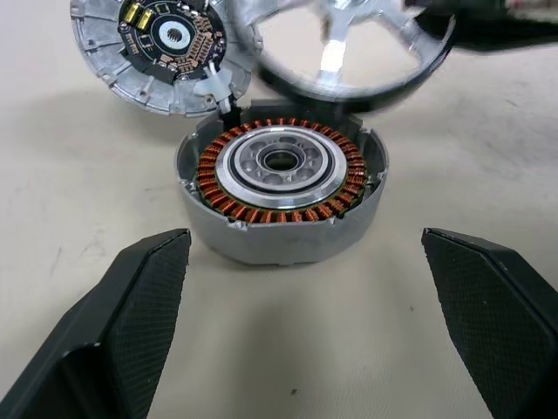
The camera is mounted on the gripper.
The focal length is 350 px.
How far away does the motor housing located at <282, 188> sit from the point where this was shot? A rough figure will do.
Depth: 5 inches.
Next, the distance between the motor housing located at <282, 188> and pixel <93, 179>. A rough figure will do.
approx 4 inches
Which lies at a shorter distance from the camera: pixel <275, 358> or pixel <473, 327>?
I'd say pixel <473, 327>.
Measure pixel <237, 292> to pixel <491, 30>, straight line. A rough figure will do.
My estimate is 5 inches.
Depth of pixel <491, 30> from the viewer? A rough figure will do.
Somewhere near 4 inches.
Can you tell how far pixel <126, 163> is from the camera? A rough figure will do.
The camera is 7 inches from pixel <126, 163>.
